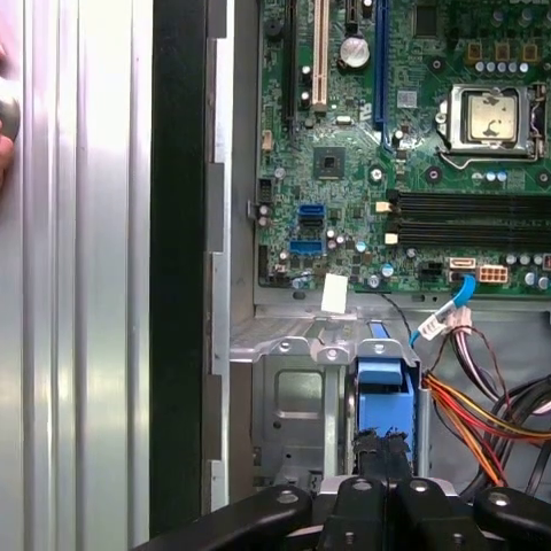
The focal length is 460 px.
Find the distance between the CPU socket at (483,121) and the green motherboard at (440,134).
roughly 3.0 centimetres
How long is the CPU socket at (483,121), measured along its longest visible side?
roughly 7.4 centimetres
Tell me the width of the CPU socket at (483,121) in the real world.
roughly 4.9 centimetres
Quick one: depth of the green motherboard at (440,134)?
roughly 31.2 centimetres
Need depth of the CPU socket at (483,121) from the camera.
roughly 30.7 centimetres
